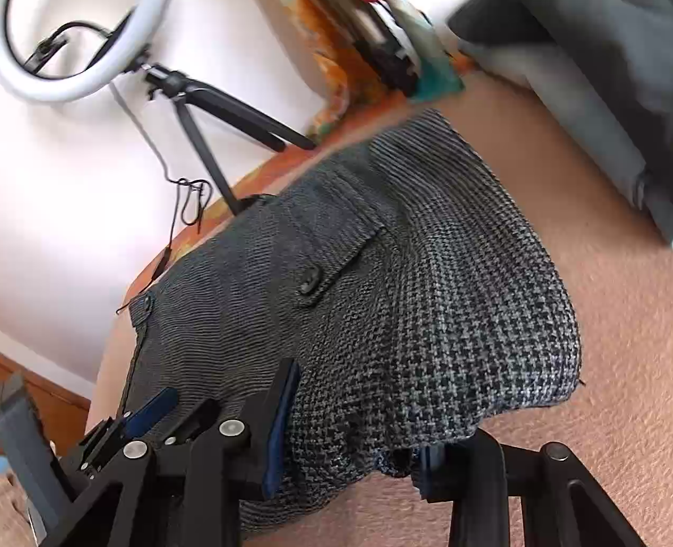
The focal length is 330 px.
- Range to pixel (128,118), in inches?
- Depth: 13.8 inches.
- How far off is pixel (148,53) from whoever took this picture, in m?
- Pixel (148,53) sits about 0.235 meters away.
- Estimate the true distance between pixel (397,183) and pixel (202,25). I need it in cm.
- ~31.9 centimeters
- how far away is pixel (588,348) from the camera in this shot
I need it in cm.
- Approximately 9.3 centimeters.
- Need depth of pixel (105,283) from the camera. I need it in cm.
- About 63.9 centimeters.
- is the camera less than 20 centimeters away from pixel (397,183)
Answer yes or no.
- yes
